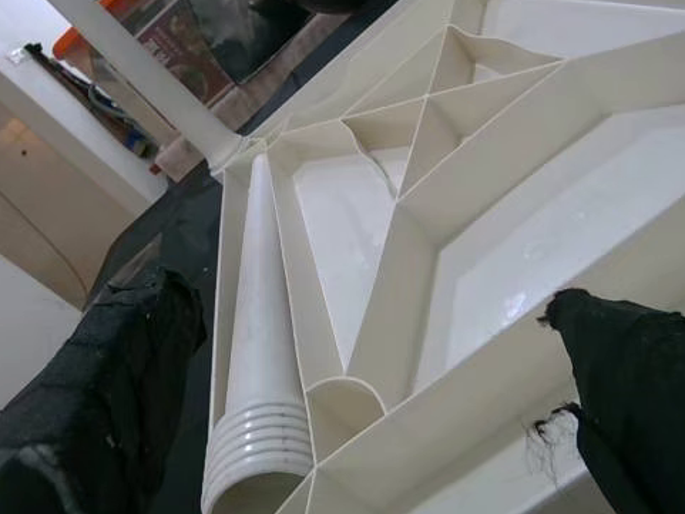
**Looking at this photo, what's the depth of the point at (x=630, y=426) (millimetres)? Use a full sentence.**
The range from the camera to the point at (x=630, y=426) is 82 mm.

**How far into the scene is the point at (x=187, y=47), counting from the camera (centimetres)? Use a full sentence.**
The camera sees the point at (x=187, y=47) at a depth of 104.8 cm.

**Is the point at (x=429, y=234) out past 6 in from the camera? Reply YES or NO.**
YES

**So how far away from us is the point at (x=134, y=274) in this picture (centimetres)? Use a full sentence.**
The camera is separated from the point at (x=134, y=274) by 64.9 cm.

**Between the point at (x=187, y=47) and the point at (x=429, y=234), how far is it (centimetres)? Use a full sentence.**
The distance separating the point at (x=429, y=234) and the point at (x=187, y=47) is roughly 92.2 cm.

